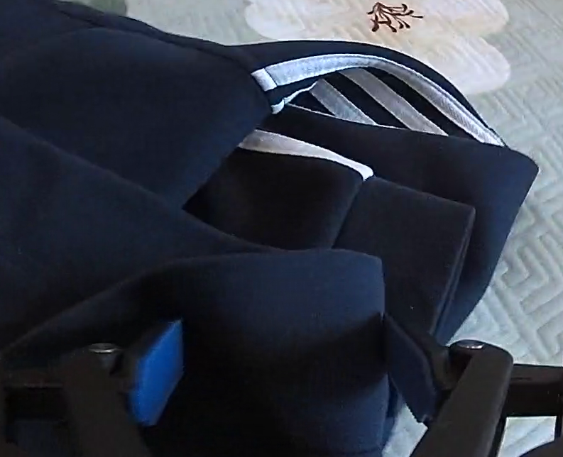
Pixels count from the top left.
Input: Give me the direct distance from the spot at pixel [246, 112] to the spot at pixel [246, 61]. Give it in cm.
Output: approximately 2.3cm
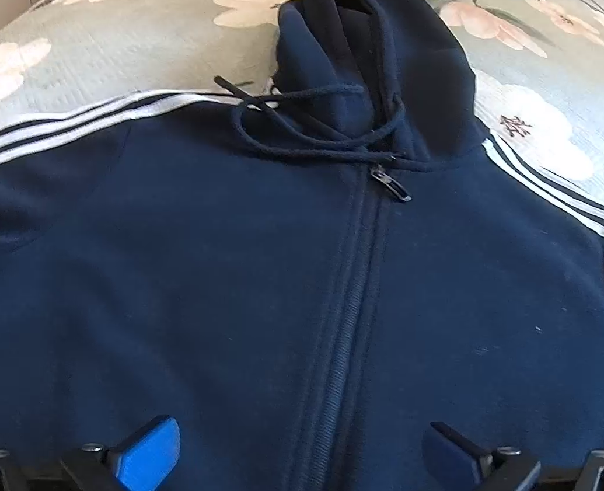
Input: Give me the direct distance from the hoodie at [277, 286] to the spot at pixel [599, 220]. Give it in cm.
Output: approximately 27.6cm
